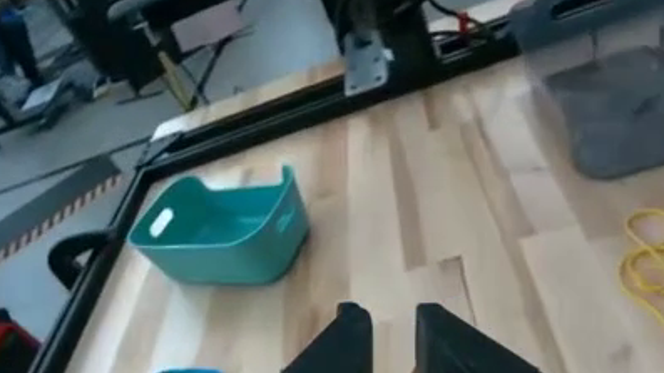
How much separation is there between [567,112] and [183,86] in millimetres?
947

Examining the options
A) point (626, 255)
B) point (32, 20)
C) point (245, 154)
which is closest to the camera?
point (626, 255)

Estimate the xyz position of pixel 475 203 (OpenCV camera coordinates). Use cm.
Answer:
(11.8, 1.4, 44.2)

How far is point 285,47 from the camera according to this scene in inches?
142.29

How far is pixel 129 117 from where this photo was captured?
12.343 ft

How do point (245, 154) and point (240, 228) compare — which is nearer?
point (240, 228)

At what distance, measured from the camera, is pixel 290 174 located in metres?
0.47

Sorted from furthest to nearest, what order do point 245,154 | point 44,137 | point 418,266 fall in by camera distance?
point 44,137
point 245,154
point 418,266

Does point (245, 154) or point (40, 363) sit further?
point (245, 154)

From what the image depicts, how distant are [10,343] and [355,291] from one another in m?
1.54

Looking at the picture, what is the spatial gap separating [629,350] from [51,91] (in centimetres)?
513.9

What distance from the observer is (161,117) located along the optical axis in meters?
3.53

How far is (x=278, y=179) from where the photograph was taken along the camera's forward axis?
0.59 metres

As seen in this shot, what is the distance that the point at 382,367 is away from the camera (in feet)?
1.15

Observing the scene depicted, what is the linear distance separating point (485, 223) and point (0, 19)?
5.23 m

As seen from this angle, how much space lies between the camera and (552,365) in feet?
1.00

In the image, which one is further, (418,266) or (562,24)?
(562,24)

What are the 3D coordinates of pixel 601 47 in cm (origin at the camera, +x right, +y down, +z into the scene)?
(26.1, -13.4, 52.9)

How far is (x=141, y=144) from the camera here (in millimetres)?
3288

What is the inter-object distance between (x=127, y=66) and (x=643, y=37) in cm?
363.7

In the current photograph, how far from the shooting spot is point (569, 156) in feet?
1.45

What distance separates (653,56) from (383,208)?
292mm

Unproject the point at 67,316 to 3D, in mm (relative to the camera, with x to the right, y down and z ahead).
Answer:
(-252, 125, 512)
